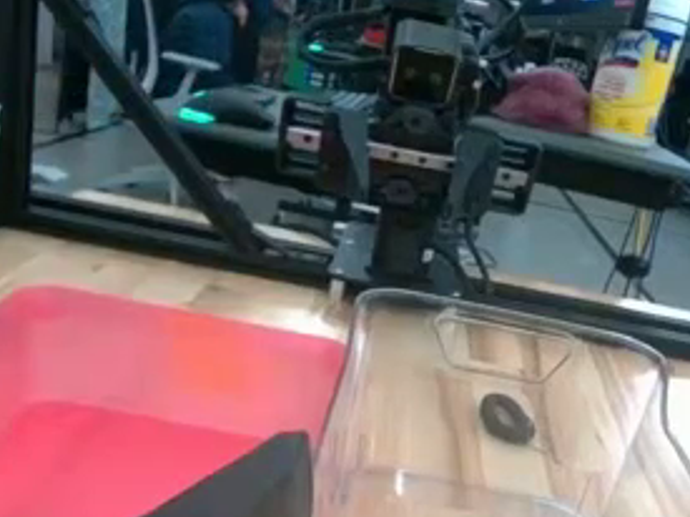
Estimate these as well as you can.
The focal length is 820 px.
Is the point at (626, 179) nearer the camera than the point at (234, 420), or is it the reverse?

the point at (234, 420)

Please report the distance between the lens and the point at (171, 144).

74.7 centimeters

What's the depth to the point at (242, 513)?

7.8 centimeters

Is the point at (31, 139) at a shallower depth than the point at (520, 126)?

yes

